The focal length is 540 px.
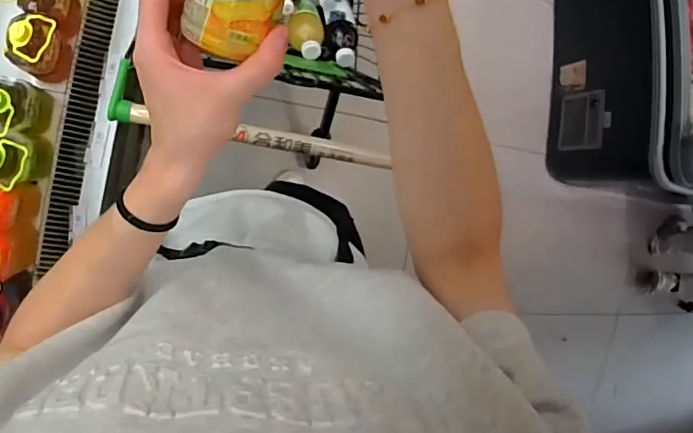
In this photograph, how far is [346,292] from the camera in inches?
17.83

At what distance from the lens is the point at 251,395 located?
0.985 feet

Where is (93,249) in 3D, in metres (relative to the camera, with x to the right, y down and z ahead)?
(-0.189, 0.029, 0.373)

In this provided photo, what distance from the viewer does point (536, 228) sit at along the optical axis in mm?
2059

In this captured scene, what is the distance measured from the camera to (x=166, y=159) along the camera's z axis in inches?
13.86

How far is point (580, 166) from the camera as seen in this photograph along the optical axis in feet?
6.164

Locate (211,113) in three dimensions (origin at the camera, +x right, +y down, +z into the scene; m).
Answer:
(-0.087, -0.067, 0.334)

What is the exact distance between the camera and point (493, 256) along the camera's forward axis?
0.433 meters

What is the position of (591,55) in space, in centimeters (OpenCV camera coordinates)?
(105.2, -57.9, 196.9)

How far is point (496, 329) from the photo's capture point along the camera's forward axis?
36.9 cm

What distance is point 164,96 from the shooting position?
1.095 feet

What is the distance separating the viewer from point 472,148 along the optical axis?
0.395 metres
